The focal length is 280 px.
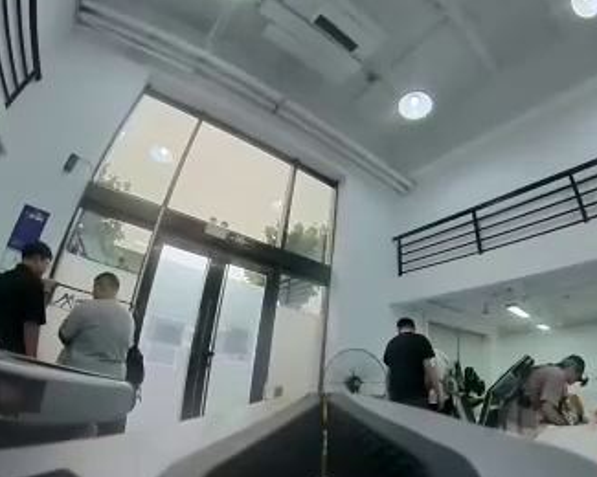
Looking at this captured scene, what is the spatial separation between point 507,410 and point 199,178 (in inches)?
166.90

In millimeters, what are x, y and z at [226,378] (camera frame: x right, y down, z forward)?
(-878, 1657, 3049)

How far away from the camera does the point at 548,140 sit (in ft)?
10.06

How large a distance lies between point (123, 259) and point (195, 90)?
2.52 metres

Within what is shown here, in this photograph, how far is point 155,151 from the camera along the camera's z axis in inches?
137.81

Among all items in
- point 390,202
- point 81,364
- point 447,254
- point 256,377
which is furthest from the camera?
point 390,202

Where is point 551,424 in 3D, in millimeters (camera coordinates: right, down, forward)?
(1880, 1385, 1317)

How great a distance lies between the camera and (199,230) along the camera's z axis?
3424 millimetres

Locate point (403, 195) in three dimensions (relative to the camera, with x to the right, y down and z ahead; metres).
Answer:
(2.108, -0.895, 5.366)

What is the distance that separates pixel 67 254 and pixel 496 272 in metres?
5.20

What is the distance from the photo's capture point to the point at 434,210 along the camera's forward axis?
4.54 metres

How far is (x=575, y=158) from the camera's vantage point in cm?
264.6

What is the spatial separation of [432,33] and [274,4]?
246.9 cm

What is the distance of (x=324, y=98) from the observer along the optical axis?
4968 mm

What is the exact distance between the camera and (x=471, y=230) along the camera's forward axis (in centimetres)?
380.5

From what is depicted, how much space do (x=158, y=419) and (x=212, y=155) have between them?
3.46m

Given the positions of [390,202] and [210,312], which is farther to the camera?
[390,202]

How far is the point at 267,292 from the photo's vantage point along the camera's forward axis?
3.70m

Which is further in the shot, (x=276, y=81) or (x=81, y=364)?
(x=276, y=81)

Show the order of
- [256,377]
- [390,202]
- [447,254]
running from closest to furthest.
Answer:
1. [256,377]
2. [447,254]
3. [390,202]

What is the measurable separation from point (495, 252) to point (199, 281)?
3917 millimetres

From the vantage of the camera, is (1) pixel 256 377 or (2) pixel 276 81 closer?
(1) pixel 256 377

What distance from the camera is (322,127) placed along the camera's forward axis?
433.0 centimetres
